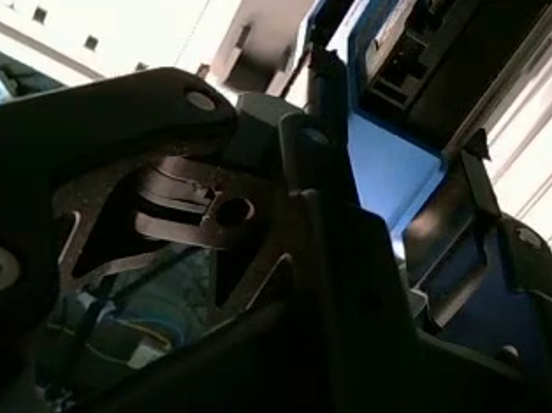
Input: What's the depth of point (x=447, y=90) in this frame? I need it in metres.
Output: The camera is 0.132 metres from point (x=447, y=90).
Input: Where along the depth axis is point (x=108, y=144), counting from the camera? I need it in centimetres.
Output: About 9.2 centimetres.
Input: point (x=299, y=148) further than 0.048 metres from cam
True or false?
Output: true
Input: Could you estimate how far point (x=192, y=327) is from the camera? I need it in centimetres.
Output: That's 175.3 centimetres.
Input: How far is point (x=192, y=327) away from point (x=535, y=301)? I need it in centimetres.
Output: Roughly 169.5 centimetres in a straight line.
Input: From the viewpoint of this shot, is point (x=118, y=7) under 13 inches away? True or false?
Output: false
